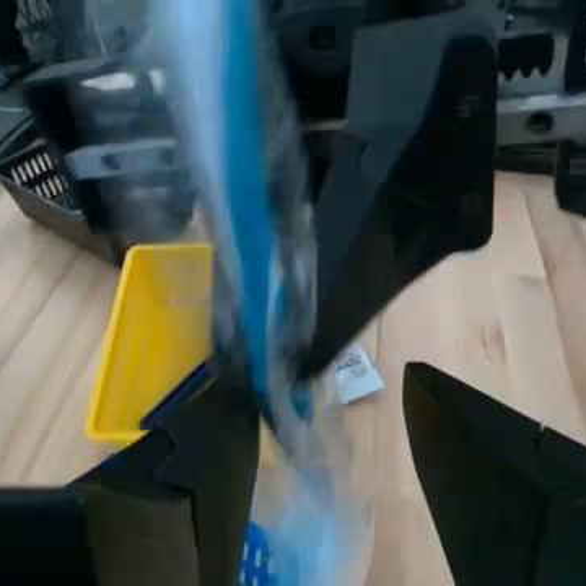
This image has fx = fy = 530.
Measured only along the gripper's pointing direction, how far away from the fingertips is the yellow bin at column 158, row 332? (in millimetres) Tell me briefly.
Approximately 251 millimetres.

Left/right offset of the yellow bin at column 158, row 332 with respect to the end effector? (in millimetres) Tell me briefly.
104 millimetres to the left, more or less.

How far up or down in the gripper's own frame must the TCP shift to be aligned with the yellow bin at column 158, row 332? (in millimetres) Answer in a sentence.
It's 98 millimetres down in the gripper's frame.

